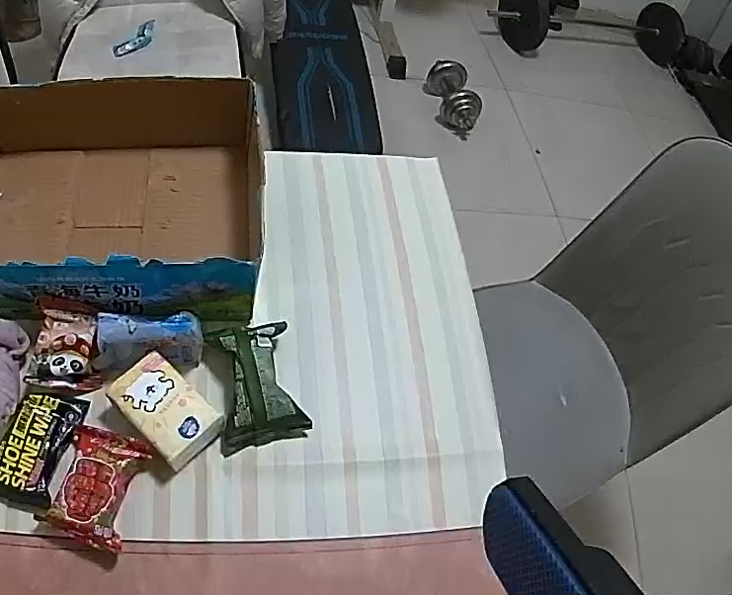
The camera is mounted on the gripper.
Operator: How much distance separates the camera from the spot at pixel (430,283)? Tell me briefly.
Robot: From the viewpoint of this photo, the spot at pixel (430,283) is 0.686 metres away.
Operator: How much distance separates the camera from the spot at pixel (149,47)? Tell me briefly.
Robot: From the viewpoint of this photo, the spot at pixel (149,47) is 1.244 metres away.
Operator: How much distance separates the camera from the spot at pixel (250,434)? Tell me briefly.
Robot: From the viewpoint of this photo, the spot at pixel (250,434) is 0.539 metres away.
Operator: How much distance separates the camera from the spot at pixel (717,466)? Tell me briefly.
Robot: From the viewpoint of this photo, the spot at pixel (717,466) is 1.484 metres away.
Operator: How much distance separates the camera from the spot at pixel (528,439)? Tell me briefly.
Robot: From the viewpoint of this photo, the spot at pixel (528,439) is 0.929 metres away.
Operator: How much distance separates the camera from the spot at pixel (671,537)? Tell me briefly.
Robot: From the viewpoint of this photo, the spot at pixel (671,537) is 1.343 metres away.
